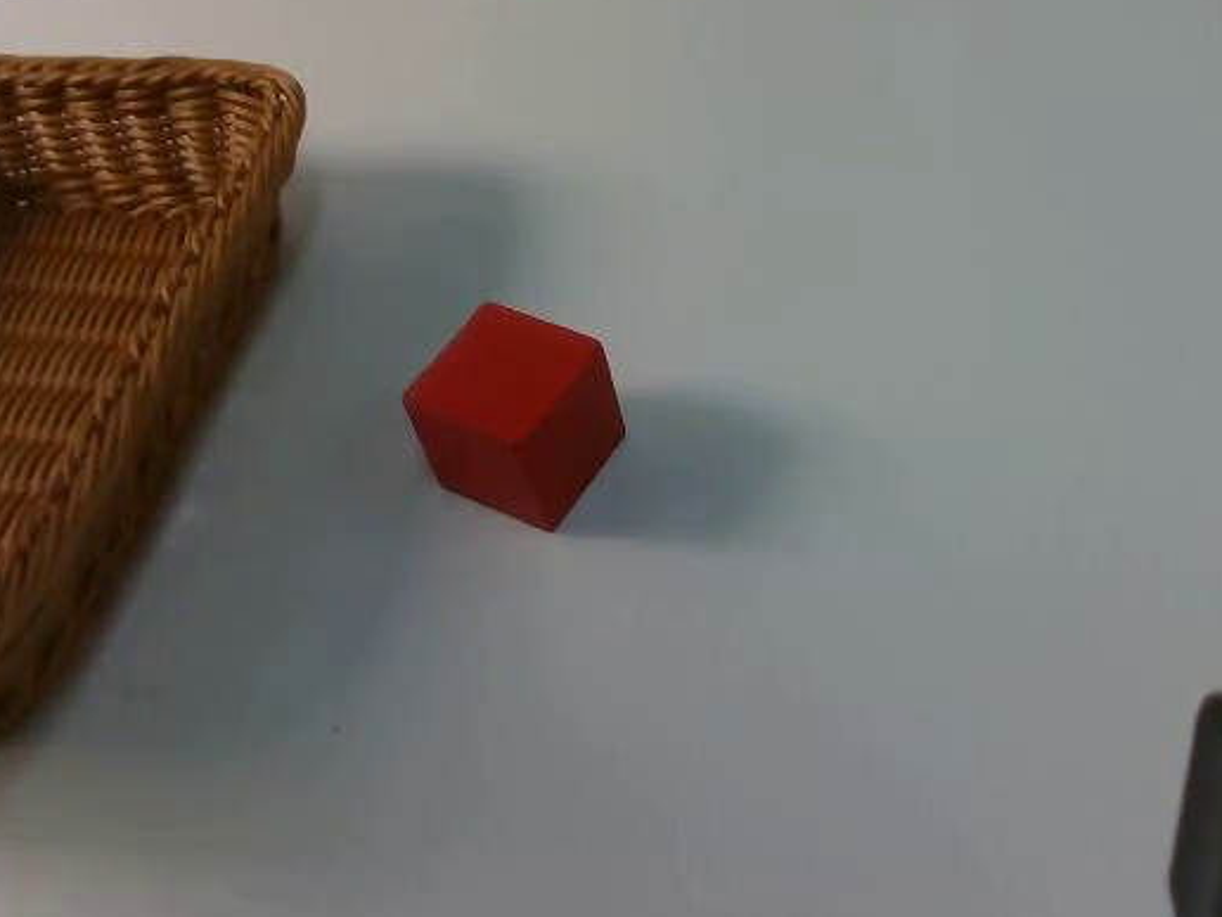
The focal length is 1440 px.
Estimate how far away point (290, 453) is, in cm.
53.3
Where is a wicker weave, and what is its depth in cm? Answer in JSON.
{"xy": [136, 174], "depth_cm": 60.3}
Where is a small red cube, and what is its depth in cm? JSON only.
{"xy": [515, 415], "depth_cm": 46.7}
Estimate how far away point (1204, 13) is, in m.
0.642
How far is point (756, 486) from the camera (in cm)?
50.1
